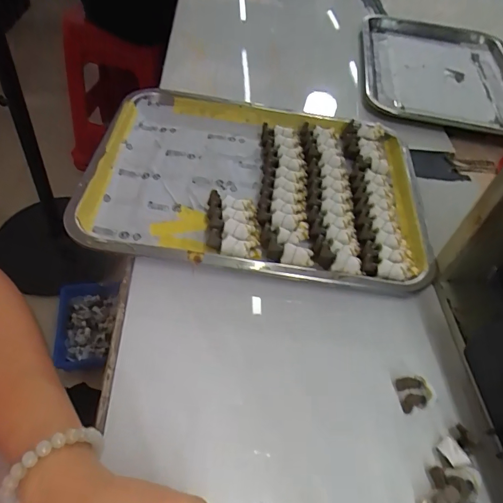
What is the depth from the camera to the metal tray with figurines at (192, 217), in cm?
45.4
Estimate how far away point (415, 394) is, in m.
0.314
